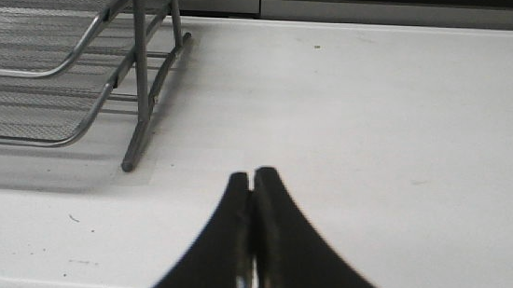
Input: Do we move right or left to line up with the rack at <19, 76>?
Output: left
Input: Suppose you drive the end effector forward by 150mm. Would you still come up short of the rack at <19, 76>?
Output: yep
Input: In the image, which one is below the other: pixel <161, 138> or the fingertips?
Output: the fingertips
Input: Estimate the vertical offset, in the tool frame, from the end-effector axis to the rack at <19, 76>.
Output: down by 40mm
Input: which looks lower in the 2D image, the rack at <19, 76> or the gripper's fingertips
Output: the gripper's fingertips
